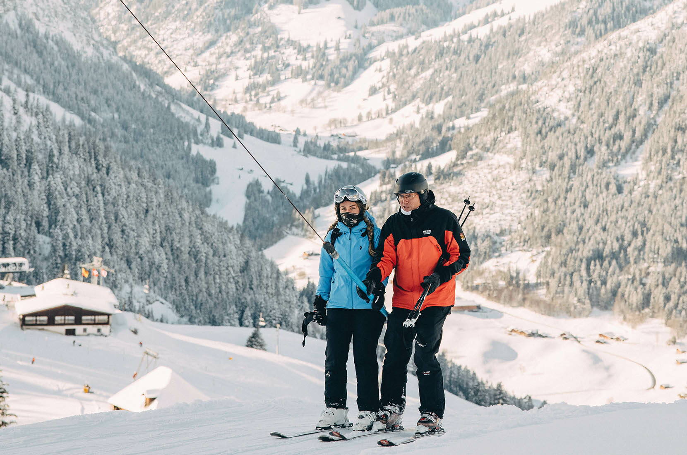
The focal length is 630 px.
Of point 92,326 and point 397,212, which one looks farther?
point 92,326

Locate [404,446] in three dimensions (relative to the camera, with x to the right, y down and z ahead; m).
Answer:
(0.49, 1.76, 5.05)

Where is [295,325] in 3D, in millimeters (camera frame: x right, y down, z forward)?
(-5524, 11360, 72625)

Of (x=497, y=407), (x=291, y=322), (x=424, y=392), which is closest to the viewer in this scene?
(x=424, y=392)

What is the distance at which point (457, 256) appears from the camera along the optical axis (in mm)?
6160

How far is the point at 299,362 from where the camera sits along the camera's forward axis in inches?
1745

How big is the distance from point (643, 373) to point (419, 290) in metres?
83.0

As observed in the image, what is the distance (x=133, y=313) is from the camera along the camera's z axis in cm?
5169

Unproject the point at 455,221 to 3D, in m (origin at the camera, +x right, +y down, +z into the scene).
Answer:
(1.11, -0.06, 6.21)

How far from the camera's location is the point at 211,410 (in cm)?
906

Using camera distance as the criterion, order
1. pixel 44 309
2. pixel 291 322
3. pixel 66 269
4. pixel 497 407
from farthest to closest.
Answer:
pixel 291 322 > pixel 66 269 > pixel 44 309 > pixel 497 407

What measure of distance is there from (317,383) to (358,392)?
3525cm

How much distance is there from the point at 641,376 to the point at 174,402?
68.9 metres

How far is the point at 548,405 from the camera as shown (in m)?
7.69

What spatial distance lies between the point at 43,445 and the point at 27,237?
249 ft

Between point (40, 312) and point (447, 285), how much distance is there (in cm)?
4428

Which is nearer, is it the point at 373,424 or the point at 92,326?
the point at 373,424

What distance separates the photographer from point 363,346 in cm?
635

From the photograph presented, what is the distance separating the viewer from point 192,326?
56656 millimetres

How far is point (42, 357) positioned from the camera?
120 feet

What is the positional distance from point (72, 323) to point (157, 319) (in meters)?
26.7

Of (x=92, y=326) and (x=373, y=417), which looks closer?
(x=373, y=417)

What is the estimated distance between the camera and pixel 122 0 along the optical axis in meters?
8.53
